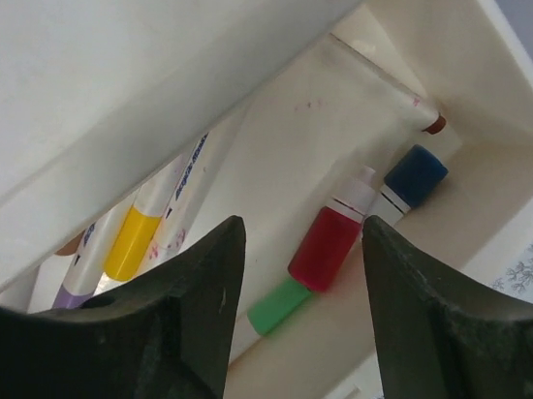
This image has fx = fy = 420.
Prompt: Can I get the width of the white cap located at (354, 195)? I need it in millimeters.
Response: Around 15 mm, I'd say.

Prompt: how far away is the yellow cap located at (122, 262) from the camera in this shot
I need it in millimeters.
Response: I'd say 172 mm.

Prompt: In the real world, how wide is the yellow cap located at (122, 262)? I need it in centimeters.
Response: Around 1.3 cm, I'd say.

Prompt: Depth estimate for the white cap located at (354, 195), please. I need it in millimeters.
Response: About 186 mm from the camera.

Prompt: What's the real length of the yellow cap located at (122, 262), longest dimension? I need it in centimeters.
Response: Probably 3.0 cm.

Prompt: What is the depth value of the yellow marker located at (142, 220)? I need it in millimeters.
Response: I'd estimate 172 mm.

